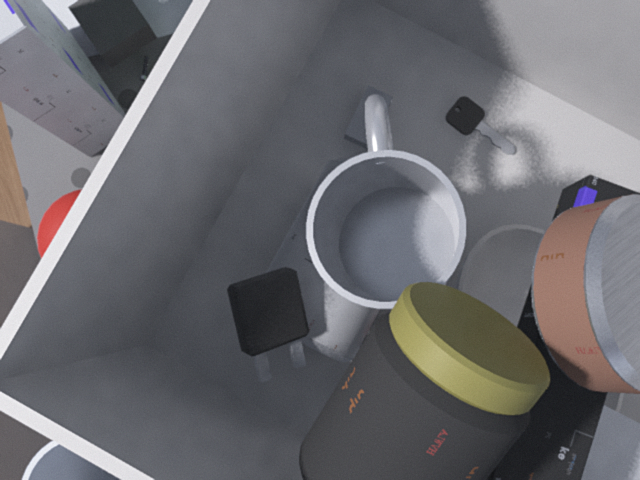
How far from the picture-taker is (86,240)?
0.838 ft

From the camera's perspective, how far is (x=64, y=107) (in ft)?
1.25

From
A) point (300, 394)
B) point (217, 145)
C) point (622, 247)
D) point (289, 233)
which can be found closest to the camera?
point (622, 247)

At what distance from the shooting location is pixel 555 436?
317 mm

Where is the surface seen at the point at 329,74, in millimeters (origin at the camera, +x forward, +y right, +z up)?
(469, 7, 117)

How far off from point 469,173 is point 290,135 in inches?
5.04

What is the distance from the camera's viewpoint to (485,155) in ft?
1.52

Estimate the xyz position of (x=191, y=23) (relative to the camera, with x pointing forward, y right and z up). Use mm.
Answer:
(248, -48, 81)

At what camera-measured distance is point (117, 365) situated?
357 millimetres

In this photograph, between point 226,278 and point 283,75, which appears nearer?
point 283,75

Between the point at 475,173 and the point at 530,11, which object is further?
the point at 475,173

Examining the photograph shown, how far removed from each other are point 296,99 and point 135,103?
23.4cm

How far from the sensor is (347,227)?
1.245ft

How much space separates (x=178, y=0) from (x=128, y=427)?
1.073 feet

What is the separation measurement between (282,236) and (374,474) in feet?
0.76

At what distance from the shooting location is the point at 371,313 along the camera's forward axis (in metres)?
0.40

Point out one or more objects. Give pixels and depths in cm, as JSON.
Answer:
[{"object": "jar", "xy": [428, 394], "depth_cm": 23.7}, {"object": "mug", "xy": [384, 220], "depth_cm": 37.6}]

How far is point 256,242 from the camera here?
45.8 centimetres
